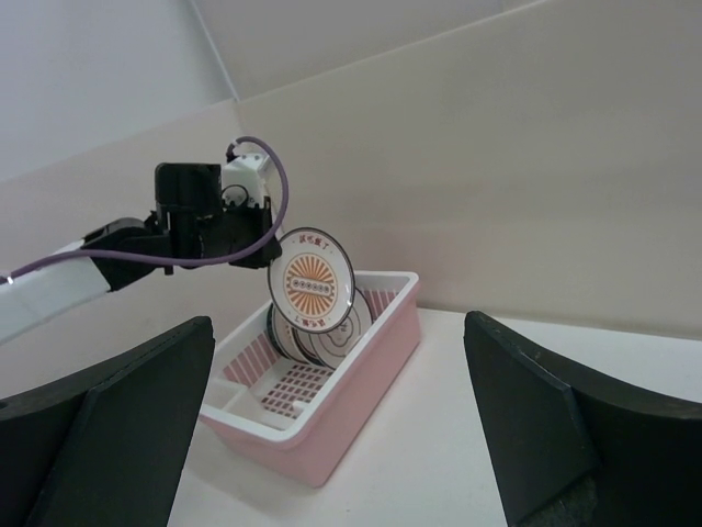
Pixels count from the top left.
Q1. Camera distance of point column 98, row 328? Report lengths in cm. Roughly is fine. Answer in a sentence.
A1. Point column 98, row 328 appears at a camera distance of 82cm.

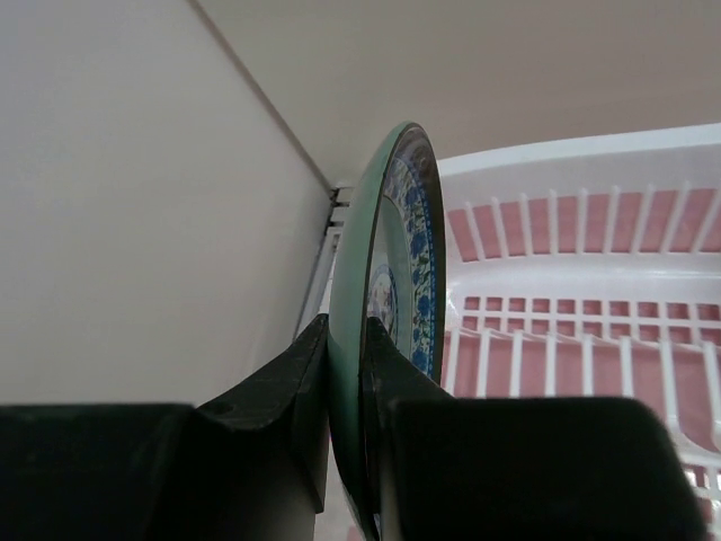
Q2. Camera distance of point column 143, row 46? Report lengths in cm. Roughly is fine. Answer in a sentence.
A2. Point column 143, row 46 appears at a camera distance of 34cm.

